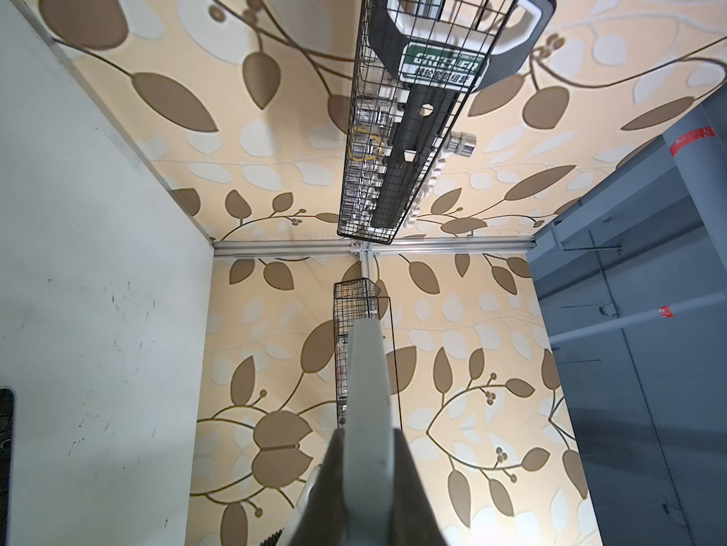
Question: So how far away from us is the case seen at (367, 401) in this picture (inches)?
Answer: 2.9 in

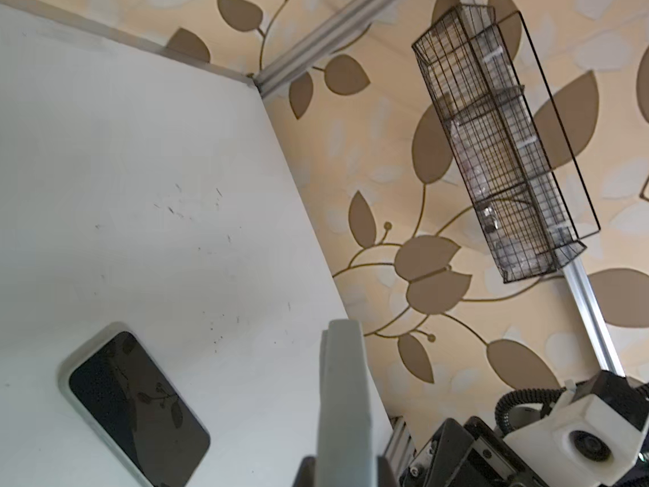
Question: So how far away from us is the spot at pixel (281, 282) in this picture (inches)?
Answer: 24.2 in

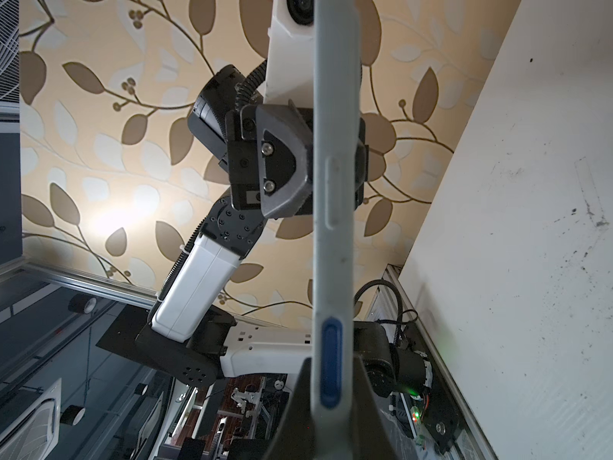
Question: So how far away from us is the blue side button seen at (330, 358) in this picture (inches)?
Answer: 2.7 in

